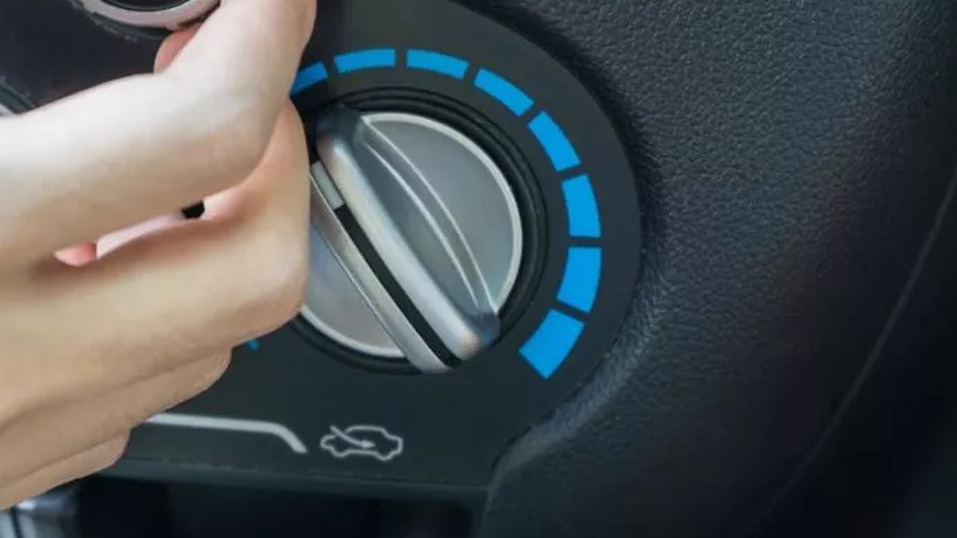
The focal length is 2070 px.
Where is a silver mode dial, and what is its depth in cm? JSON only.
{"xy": [410, 239], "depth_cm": 33.6}
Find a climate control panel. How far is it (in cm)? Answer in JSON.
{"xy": [379, 80], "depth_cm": 33.9}
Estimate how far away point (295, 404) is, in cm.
35.8
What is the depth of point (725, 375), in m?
0.347
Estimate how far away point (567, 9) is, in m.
0.331
